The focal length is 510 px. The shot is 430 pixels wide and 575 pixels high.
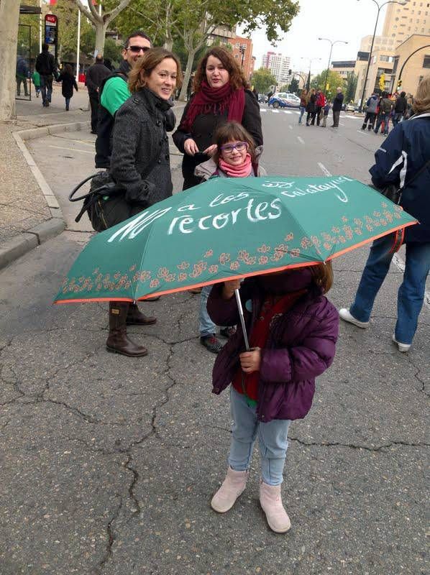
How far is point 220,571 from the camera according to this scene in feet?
6.73

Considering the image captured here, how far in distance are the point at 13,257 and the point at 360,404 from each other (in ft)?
12.4

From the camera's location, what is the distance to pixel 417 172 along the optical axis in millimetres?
3531

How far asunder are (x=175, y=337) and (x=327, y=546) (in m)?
2.11

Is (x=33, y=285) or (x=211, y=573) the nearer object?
(x=211, y=573)

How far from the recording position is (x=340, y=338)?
4191 mm

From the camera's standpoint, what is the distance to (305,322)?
1.96 metres

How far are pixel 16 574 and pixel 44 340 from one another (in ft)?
6.71

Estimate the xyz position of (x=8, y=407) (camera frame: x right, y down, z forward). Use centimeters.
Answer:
(-122, 70, 301)

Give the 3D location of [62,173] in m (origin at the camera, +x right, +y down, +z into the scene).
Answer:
(-2.79, -2.09, 9.40)

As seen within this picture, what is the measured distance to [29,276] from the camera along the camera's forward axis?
16.3 ft

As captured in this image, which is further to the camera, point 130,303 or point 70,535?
point 130,303

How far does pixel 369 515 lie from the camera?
7.85 feet

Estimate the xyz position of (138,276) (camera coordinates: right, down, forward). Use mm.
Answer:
(-219, -32, 1465)

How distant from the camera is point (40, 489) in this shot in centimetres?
242

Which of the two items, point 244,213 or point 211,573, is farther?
point 211,573

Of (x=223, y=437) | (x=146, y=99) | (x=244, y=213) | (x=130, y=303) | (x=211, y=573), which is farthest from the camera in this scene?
(x=130, y=303)

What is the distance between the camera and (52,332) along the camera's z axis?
3965 mm

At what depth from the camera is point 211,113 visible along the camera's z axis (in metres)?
4.06

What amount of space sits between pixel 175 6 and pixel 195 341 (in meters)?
32.4

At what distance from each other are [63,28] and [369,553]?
6073 cm

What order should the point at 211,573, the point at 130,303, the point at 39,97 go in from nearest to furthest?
the point at 211,573 < the point at 130,303 < the point at 39,97

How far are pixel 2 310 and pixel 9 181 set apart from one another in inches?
168
